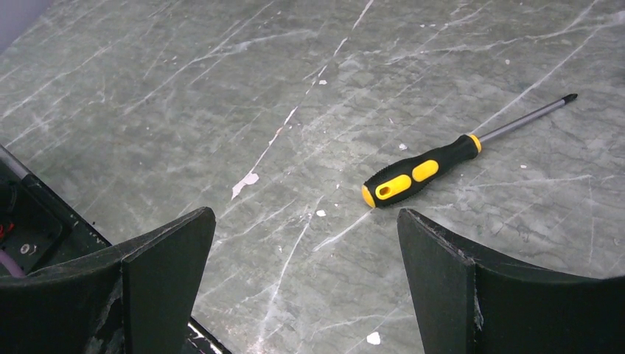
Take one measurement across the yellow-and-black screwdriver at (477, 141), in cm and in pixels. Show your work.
True span ≈ 20.2 cm
Endpoints: (364, 198), (574, 93)
Span in the image = √((574 − 364)² + (198 − 93)²) = 235 px
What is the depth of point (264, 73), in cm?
36.0
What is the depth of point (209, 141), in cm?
33.9
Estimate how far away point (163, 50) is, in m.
0.413
